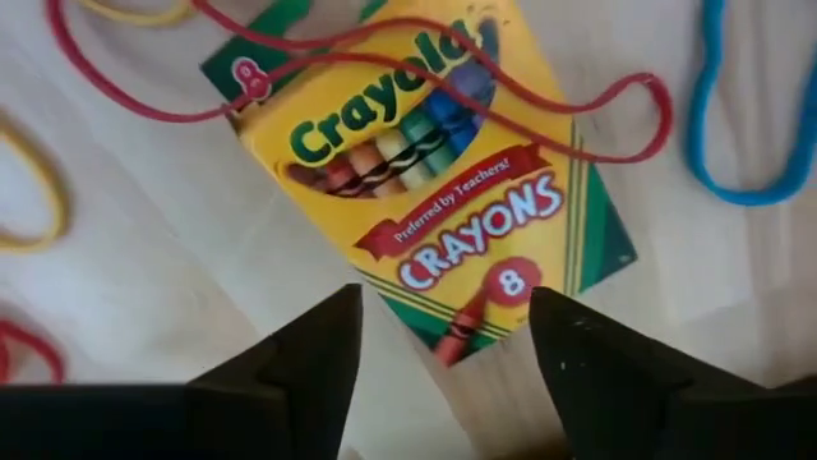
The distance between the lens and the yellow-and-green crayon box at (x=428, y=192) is 10.9 centimeters.
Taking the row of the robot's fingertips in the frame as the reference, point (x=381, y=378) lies below it.
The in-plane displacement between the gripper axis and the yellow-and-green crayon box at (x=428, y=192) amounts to 0.6 centimeters to the left and 2.7 centimeters up.
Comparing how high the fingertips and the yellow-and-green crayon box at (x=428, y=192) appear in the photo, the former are lower.
